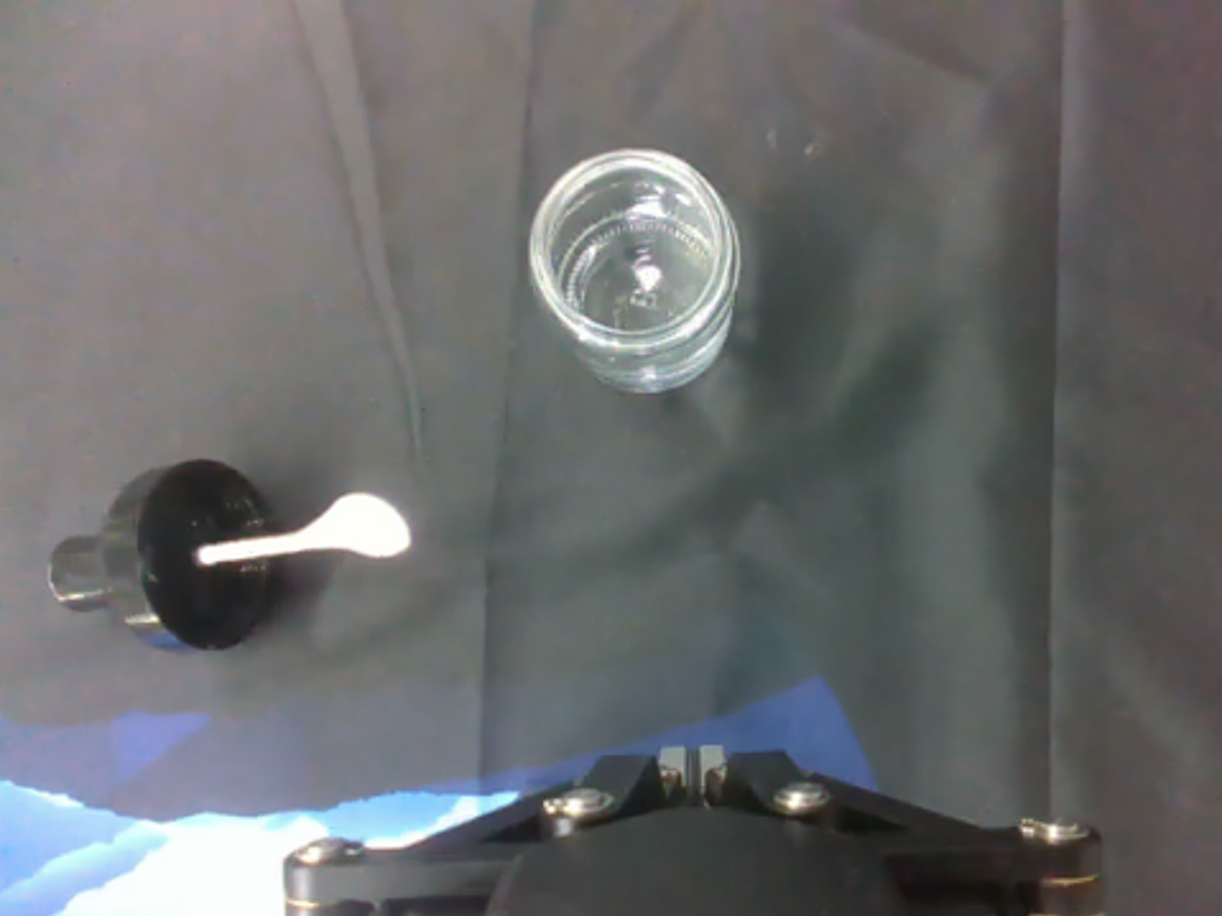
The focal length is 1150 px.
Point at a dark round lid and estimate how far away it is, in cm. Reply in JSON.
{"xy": [205, 506], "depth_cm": 38.1}
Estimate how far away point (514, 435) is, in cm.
42.6
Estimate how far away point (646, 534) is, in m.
0.426
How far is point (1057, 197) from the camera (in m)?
0.433
